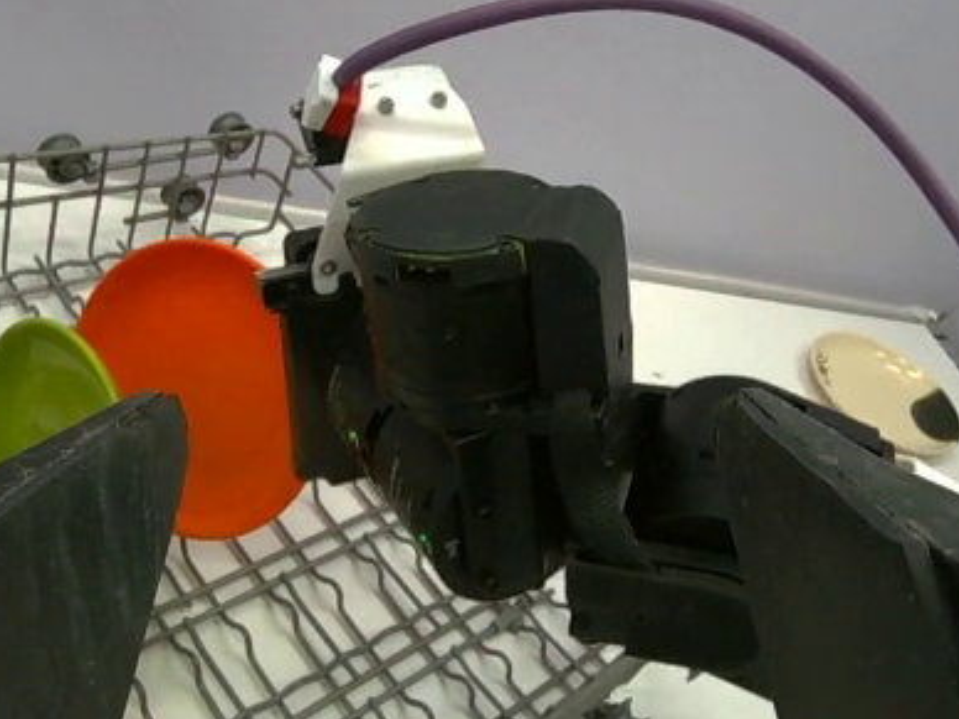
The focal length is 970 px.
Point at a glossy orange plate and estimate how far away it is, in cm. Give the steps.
Pixel: (176, 319)
Opposite edges: (146, 249), (276, 515)
Size in the image = √((276 - 146)² + (515 - 249)²) = 296 px
Actual size ≈ 14.6 cm
Depth = focal length × actual size / size in the image = 970 × 14.6 / 296 = 47.8 cm
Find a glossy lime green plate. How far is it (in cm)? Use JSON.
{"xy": [45, 381], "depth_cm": 44.5}
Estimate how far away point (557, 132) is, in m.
0.803
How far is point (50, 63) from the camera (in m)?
0.676
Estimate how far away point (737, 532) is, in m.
0.143
